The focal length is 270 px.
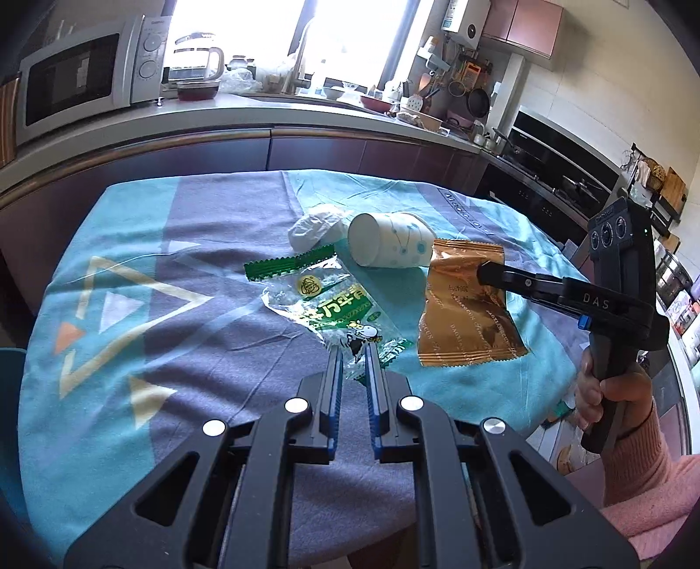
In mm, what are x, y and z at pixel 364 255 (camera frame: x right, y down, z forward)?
(12, -28, 262)

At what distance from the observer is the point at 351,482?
0.122 m

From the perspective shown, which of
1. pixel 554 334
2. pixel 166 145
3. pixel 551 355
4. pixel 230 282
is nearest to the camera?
pixel 230 282

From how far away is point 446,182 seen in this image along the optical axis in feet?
4.401

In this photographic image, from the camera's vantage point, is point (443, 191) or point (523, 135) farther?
point (523, 135)

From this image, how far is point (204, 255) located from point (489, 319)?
0.241 meters

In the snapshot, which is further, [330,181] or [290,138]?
[290,138]

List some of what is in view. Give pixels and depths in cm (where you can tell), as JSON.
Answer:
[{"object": "tipped white paper cup", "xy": [390, 241], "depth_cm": 24.5}, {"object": "pink sleeve", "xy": [648, 460]}, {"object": "microwave", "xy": [83, 75]}, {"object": "kitchen counter", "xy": [263, 118], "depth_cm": 50.7}, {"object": "crumpled white wad", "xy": [315, 226], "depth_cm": 24.3}, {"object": "brown wrapper", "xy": [464, 307], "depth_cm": 18.0}]

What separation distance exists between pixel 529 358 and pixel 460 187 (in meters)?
1.510

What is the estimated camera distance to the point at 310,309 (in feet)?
0.430

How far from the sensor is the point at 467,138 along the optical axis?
1.552 meters

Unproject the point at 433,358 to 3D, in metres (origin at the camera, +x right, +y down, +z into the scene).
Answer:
(0.052, 0.048, 0.162)

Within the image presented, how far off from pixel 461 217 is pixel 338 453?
1.517 ft

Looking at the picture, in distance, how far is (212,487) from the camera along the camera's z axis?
4.4cm

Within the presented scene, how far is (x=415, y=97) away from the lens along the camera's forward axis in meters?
1.371

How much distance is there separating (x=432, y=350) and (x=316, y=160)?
66.9 cm

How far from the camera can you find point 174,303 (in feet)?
0.577

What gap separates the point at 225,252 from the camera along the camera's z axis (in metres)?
0.227
